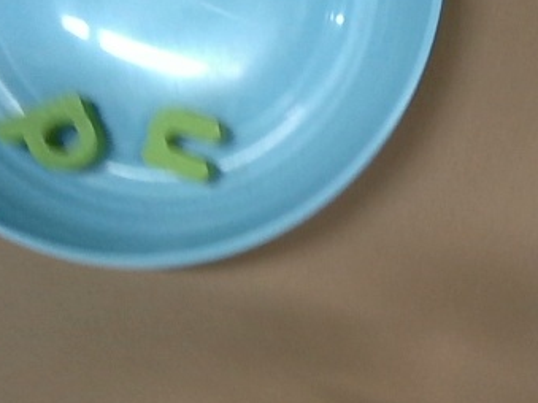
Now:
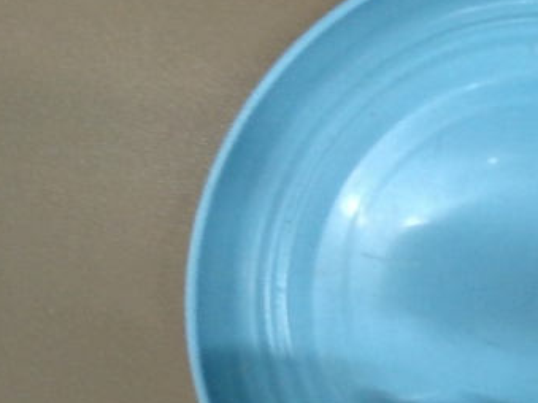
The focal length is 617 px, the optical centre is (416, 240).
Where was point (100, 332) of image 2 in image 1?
out of view
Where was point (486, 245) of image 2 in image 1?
out of view
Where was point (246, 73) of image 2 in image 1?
out of view
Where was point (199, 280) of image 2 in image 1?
out of view
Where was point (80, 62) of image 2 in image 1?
out of view
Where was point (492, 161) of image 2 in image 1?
out of view
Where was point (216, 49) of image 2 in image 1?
out of view
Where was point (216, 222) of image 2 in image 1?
out of view
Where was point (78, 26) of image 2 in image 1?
out of view
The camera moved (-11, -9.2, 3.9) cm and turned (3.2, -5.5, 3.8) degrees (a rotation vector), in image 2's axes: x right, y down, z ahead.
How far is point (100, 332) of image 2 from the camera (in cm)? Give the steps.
Same point in image 1: out of view, so can't triangulate
Estimated depth: about 20.0 cm
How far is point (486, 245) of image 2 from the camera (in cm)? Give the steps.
Same point in image 1: out of view, so can't triangulate
Estimated depth: about 18.7 cm
